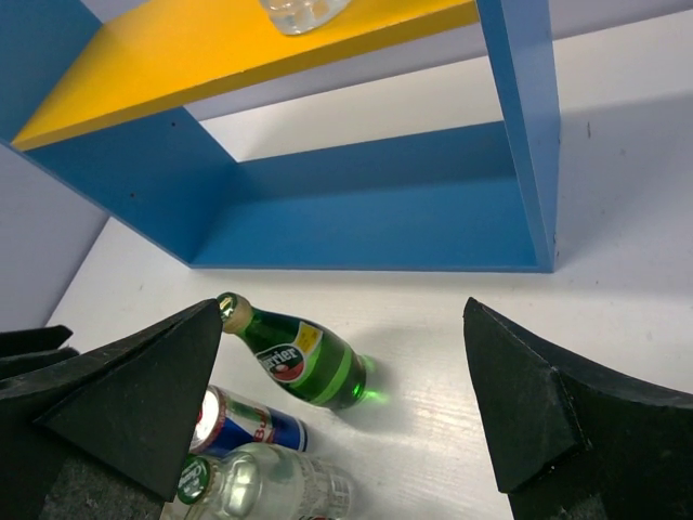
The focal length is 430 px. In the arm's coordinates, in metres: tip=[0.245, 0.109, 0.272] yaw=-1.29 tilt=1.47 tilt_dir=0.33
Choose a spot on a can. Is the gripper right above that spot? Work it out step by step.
Can: at (232, 421)
Going straight down, the gripper lands at: (499, 441)
Error right in the image ≈ -0.180 m
Error up in the image ≈ 0.009 m
Image right, in the arm's axes = (cos(yaw), sin(yaw)) = (cos(-1.29), sin(-1.29)) = (0.277, -0.961)
Image up, in the arm's axes = (-sin(yaw), cos(yaw)) = (0.961, 0.277)
Move = error right × image right + error up × image up = -0.180 × (0.277, -0.961) + 0.009 × (0.961, 0.277) = (-0.041, 0.175) m
Target = tip + move = (0.245, 0.109) + (-0.041, 0.175) = (0.204, 0.284) m
Distance to move = √((-0.041)² + 0.175²) = 0.180 m
Lined up (within 0.02 m)? 0.180 ≥ 0.02, so no
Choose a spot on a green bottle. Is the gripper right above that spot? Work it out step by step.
Green bottle: at (304, 356)
Going straight down, the gripper lands at: (499, 441)
Error right in the image ≈ -0.122 m
Error up in the image ≈ 0.056 m
Image right, in the arm's axes = (cos(yaw), sin(yaw)) = (cos(-1.29), sin(-1.29)) = (0.277, -0.961)
Image up, in the arm's axes = (-sin(yaw), cos(yaw)) = (0.961, 0.277)
Move = error right × image right + error up × image up = -0.122 × (0.277, -0.961) + 0.056 × (0.961, 0.277) = (0.020, 0.133) m
Target = tip + move = (0.245, 0.109) + (0.020, 0.133) = (0.265, 0.242) m
Distance to move = √(0.020² + 0.133²) = 0.134 m
Lined up (within 0.02 m)? 0.134 ≥ 0.02, so no
